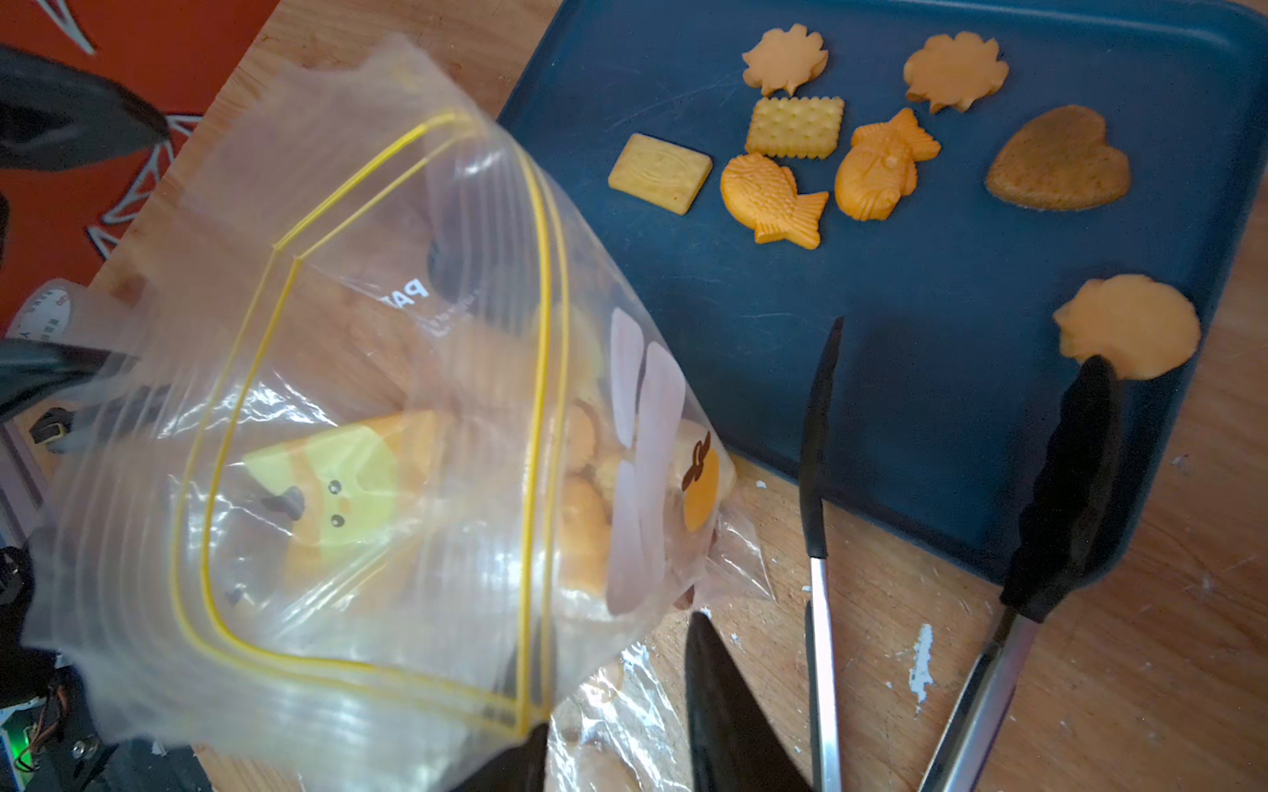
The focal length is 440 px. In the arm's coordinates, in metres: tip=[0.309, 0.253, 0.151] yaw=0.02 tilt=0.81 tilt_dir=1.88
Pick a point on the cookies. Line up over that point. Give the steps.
Cookies: pixel (796, 127)
Where the gripper would land: (701, 580)
Offset right in the image ≈ 0.065 m
Offset up in the image ≈ 0.222 m
Image right, in the arm's axes = (cos(yaw), sin(yaw)) = (cos(0.02), sin(0.02)) = (1.000, 0.020)
Image up, in the arm's axes = (-sin(yaw), cos(yaw)) = (-0.020, 1.000)
Move = offset right × image right + offset up × image up = 0.065 × (1.000, 0.020) + 0.222 × (-0.020, 1.000) = (0.061, 0.223) m
Target = tip + move = (0.309, 0.253) + (0.061, 0.223) = (0.370, 0.476) m
Length of the move = √(0.061² + 0.223²) = 0.231 m
Lined up before the move (within 0.02 m)? 0.231 ≥ 0.02, so no
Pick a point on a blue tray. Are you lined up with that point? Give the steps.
Blue tray: pixel (926, 426)
Where the gripper would land: (701, 580)
Offset right in the image ≈ 0.106 m
Offset up in the image ≈ 0.065 m
Image right, in the arm's axes = (cos(yaw), sin(yaw)) = (cos(0.02), sin(0.02)) = (1.000, 0.020)
Image up, in the arm's axes = (-sin(yaw), cos(yaw)) = (-0.020, 1.000)
Move = offset right × image right + offset up × image up = 0.106 × (1.000, 0.020) + 0.065 × (-0.020, 1.000) = (0.105, 0.067) m
Target = tip + move = (0.309, 0.253) + (0.105, 0.067) = (0.414, 0.320) m
Length of the move = √(0.105² + 0.067²) = 0.125 m
Lined up (within 0.02 m)? 0.125 ≥ 0.02, so no
